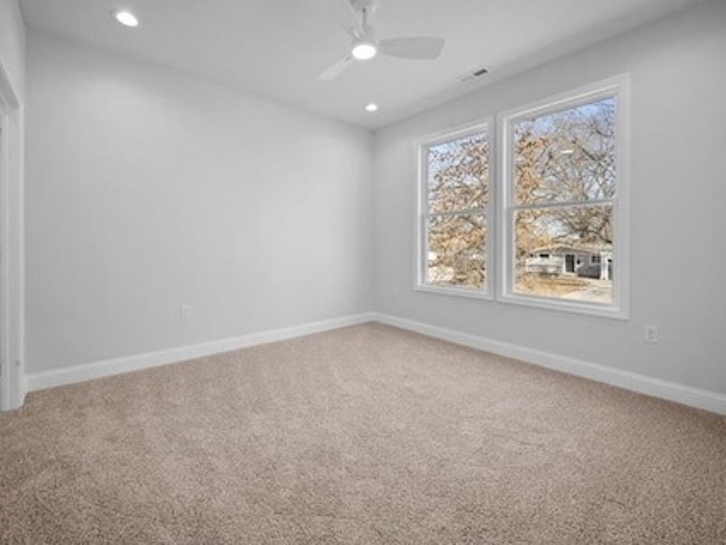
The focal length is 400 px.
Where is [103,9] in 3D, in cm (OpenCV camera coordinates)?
(-172, -174, 238)

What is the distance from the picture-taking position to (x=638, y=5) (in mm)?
2621

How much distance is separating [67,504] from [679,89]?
4.16m

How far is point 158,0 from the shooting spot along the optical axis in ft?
7.62

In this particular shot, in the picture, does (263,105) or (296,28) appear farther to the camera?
(263,105)

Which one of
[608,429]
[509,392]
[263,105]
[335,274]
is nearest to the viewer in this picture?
[608,429]

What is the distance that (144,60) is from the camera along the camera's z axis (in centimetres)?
309

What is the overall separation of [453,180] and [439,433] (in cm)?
285

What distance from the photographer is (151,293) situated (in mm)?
3308

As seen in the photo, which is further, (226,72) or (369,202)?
(369,202)

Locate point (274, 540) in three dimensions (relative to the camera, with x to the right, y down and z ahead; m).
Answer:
(-0.34, 0.98, 1.52)

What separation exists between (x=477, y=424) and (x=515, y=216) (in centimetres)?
209

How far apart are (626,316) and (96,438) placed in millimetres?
3579

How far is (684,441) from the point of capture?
7.77 feet

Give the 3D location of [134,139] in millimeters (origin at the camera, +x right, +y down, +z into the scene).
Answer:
(-1926, -1124, 3102)

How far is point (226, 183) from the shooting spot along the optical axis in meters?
3.72

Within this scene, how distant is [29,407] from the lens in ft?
8.14

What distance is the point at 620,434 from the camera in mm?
2419

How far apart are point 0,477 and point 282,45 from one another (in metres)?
3.13

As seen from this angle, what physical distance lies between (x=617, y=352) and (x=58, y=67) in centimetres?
468

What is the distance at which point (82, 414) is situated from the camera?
2.42m

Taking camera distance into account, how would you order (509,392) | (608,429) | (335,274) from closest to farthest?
(608,429) < (509,392) < (335,274)

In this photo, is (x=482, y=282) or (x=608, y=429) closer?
(x=608, y=429)
